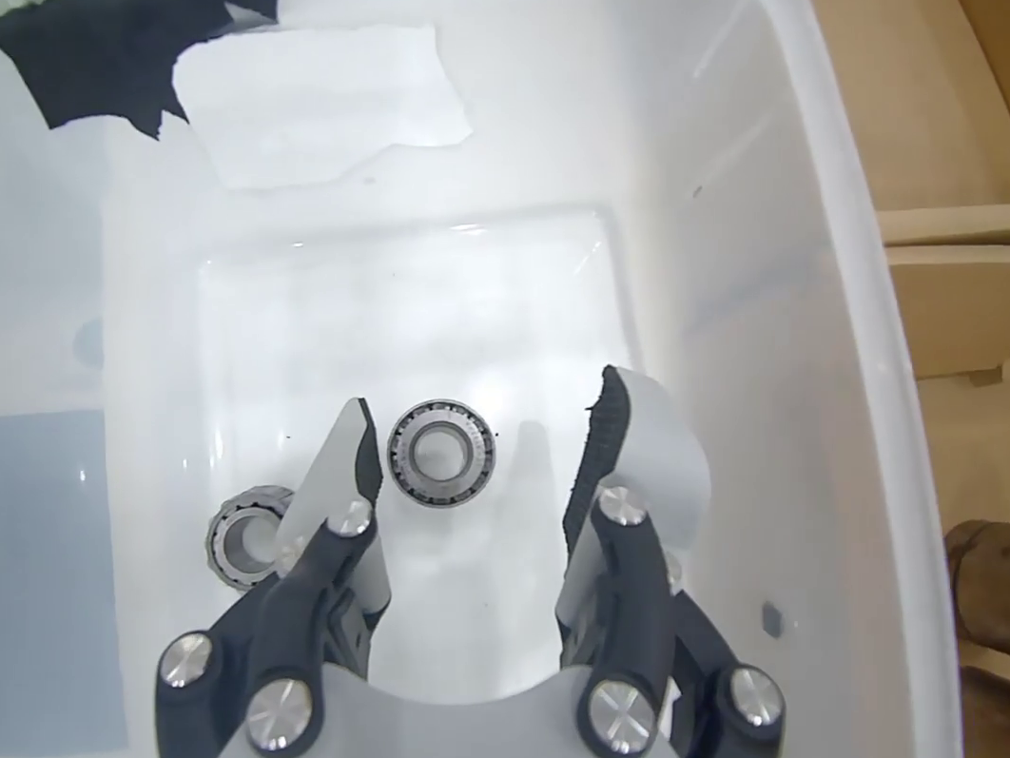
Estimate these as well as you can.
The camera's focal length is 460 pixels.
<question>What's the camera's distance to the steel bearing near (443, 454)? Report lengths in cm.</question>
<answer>17.1 cm</answer>
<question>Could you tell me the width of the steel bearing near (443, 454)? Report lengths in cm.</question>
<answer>3.9 cm</answer>
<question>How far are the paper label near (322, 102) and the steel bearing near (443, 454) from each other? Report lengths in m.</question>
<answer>0.115 m</answer>
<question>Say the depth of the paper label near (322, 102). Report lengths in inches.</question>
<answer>4.5 in</answer>
